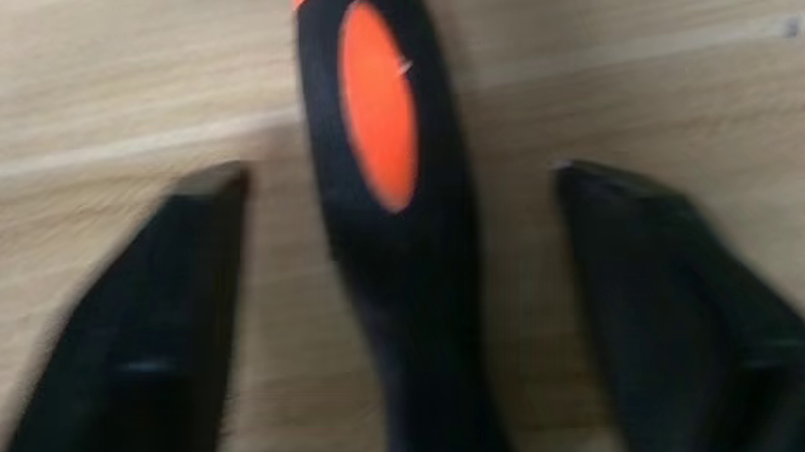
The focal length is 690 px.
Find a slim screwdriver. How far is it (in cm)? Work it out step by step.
Pixel: (385, 157)
Edge pixels: (331, 250), (476, 220)
Apparent size = sqrt((476 - 331)**2 + (250 - 220)**2) = 148 px
Physical size ~ 2.2 cm
Depth = focal length * physical size / apparent size = 690 * 2.2 / 148 = 10.3 cm
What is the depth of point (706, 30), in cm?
12.1
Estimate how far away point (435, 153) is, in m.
0.100
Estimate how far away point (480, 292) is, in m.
0.099
